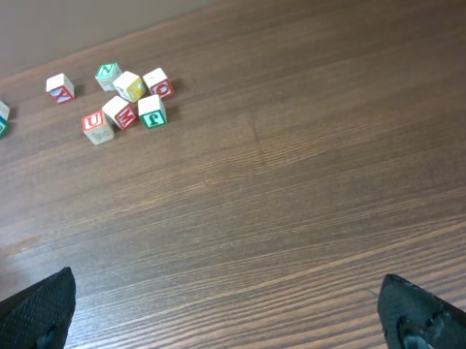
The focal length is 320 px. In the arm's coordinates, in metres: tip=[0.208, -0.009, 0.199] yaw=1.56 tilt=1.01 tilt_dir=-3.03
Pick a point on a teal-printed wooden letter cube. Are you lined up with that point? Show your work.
Teal-printed wooden letter cube: at (150, 107)
Spot straight below the gripper: (272, 344)
Error right in the picture ≈ -0.143 m
Error up in the picture ≈ 0.282 m
Picture right, in the arm's axes = (cos(yaw), sin(yaw)) = (cos(1.56), sin(1.56)) = (0.011, 1.000)
Picture up, in the arm's axes = (-sin(yaw), cos(yaw)) = (-1.000, 0.011)
Move = error right * picture right + error up * picture up = -0.143 * (0.011, 1.000) + 0.282 * (-1.000, 0.011) = (-0.284, -0.140) m
Target = tip + move = (0.208, -0.009) + (-0.284, -0.140) = (-0.076, -0.149) m
Distance to move = sqrt((-0.284)^2 + (-0.140)^2) = 0.317 m
Lined up (within 0.02 m)? 0.317 >= 0.02, so no
